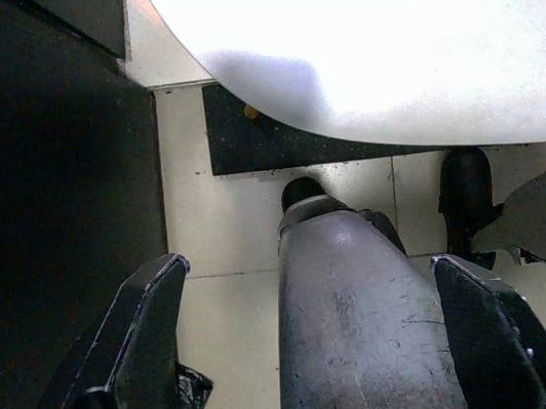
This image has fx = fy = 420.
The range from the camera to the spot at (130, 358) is 7.3 cm.
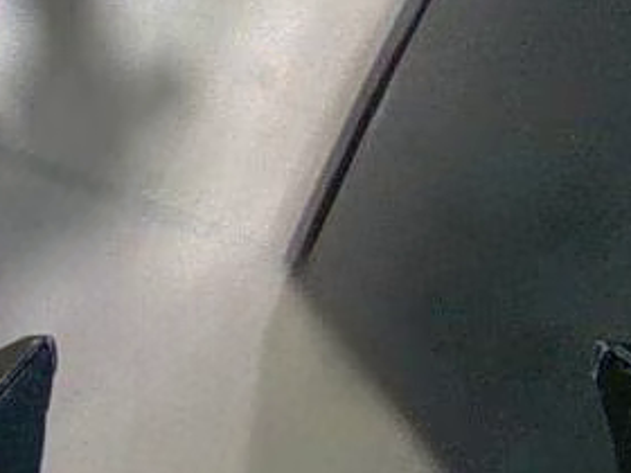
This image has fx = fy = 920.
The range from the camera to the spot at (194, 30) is 62.2 cm.
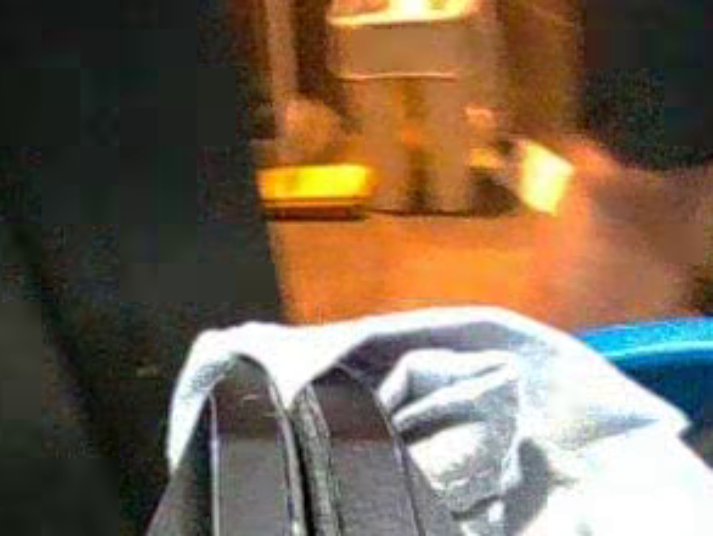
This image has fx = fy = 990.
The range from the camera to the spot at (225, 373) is 9.8 cm.
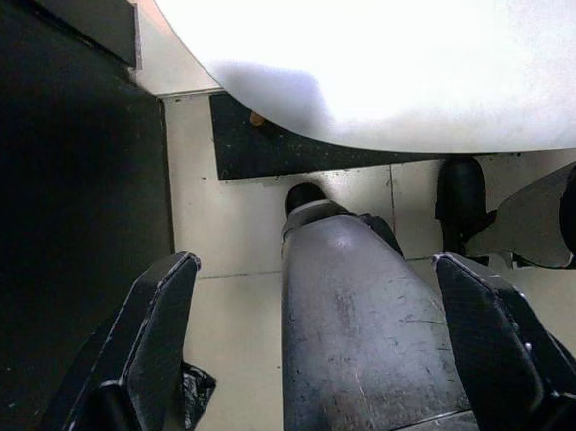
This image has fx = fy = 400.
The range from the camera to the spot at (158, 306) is 8.1 cm.
